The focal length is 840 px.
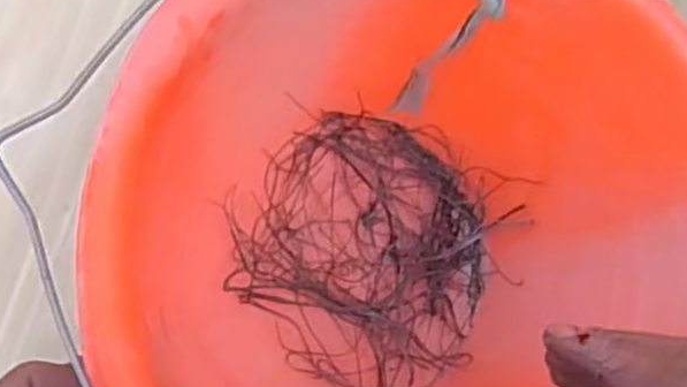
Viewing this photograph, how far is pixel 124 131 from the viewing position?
24.7cm

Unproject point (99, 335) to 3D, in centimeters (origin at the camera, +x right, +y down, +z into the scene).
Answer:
(-6.9, 4.1, 23.9)

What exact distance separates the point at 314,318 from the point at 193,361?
2.45 inches

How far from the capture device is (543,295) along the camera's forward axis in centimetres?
40.4

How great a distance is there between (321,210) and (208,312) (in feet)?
0.243

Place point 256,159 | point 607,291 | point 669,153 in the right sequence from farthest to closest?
point 256,159
point 607,291
point 669,153

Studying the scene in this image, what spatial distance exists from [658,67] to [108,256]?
0.208m

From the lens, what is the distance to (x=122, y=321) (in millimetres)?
243

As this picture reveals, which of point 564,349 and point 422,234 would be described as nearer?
point 564,349

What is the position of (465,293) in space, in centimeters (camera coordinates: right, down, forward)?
(6.4, 5.3, 43.7)

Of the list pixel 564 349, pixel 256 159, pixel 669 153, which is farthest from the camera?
pixel 256 159

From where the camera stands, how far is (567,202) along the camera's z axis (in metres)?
0.385

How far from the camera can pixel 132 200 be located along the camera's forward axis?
0.256m

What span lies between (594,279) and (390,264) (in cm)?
10.2

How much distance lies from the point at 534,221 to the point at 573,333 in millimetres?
174

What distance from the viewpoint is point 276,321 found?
0.407 meters

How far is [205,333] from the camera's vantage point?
0.394 meters

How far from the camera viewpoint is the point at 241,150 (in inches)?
15.62

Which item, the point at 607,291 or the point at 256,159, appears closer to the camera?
the point at 607,291

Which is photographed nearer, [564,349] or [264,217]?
[564,349]

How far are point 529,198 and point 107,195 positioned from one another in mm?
223

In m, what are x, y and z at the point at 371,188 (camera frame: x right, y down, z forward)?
(0.014, -0.002, 0.424)

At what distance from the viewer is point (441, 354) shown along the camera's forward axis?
43.3cm
